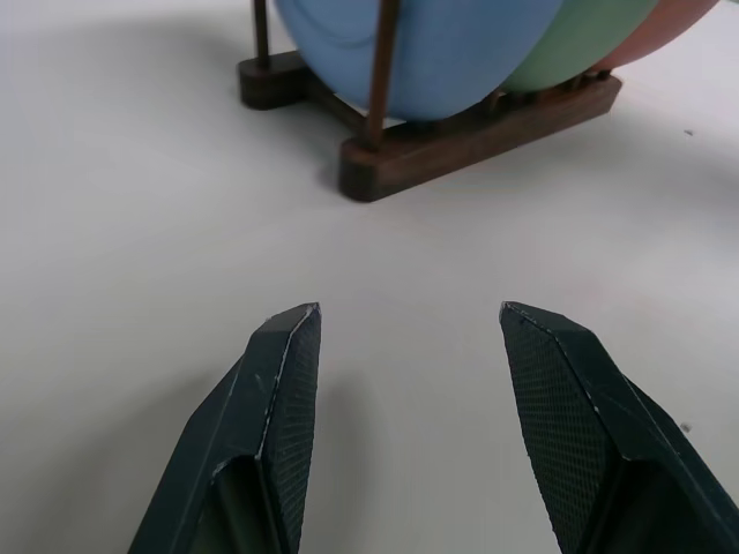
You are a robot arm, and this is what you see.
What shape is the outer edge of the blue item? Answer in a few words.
Round and curved
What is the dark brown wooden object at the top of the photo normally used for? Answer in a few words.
Holding plates upright
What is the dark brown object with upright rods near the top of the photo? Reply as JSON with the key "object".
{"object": "dish rack"}
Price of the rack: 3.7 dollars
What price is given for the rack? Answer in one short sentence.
The rack is priced at 3.7 dollars.
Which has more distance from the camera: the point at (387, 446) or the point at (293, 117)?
the point at (293, 117)
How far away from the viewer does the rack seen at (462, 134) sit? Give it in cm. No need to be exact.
22 centimetres
